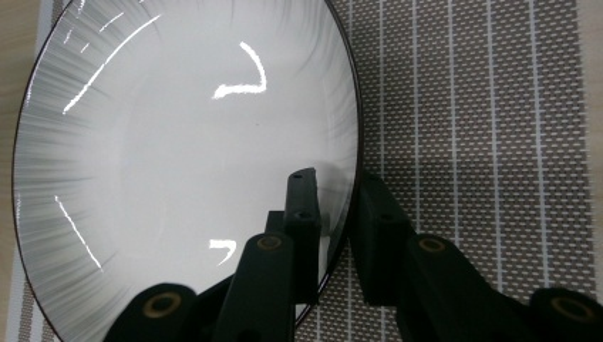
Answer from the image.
From this vantage point, how far off is the surface at (363, 201)?
A. 0.051m
B. 0.079m
C. 0.120m
=> B. 0.079m
Of the surface at (386, 254) and the surface at (492, 164), which sits deeper in the scene?
A. the surface at (492, 164)
B. the surface at (386, 254)
=> A. the surface at (492, 164)
Of the surface at (559, 143) and the surface at (164, 319), which lies nearer to the camera?
A. the surface at (559, 143)
B. the surface at (164, 319)
=> B. the surface at (164, 319)
Say which is more distant from the camera: the surface at (132, 166) or the surface at (460, 255).
A. the surface at (460, 255)
B. the surface at (132, 166)
=> B. the surface at (132, 166)
distance the surface at (559, 143) and the surface at (460, 255)
A. 0.037m
B. 0.066m
=> B. 0.066m
Q: distance between the surface at (164, 319) and the surface at (386, 254)?
A. 0.082m
B. 0.046m
=> B. 0.046m
